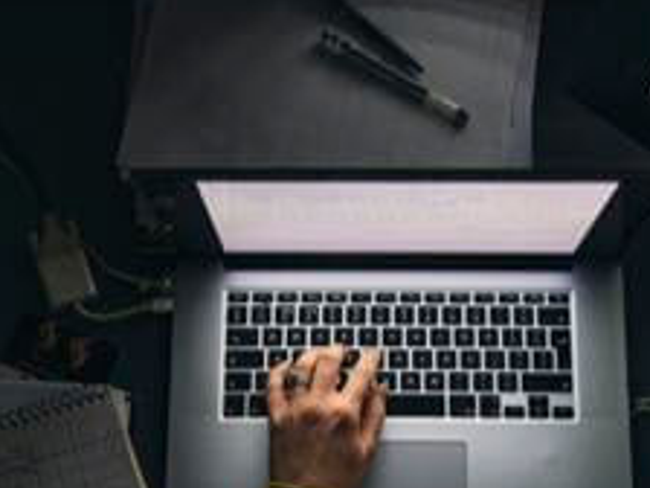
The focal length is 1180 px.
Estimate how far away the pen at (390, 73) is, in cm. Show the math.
Edges: (318, 36), (468, 119)
Actual size parallel to the image plane ~ 12.3 cm
Size in pixels = sqrt((468 - 318)**2 + (119 - 36)**2) = 171 px
Depth = focal length * actual size / size in pixels = 1180 * 12.3 / 171 = 84.9 cm
